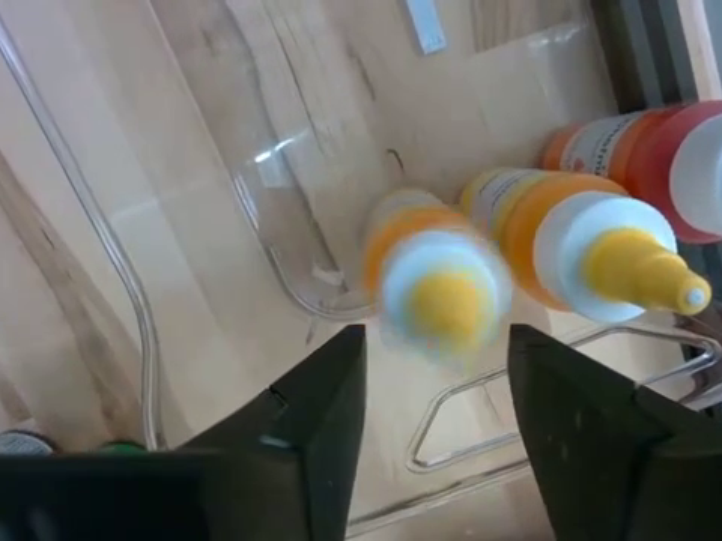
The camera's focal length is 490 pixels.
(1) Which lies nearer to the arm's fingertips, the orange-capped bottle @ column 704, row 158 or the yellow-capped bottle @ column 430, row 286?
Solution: yellow-capped bottle
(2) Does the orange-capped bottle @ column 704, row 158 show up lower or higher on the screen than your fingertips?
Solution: higher
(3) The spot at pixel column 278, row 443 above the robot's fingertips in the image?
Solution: no
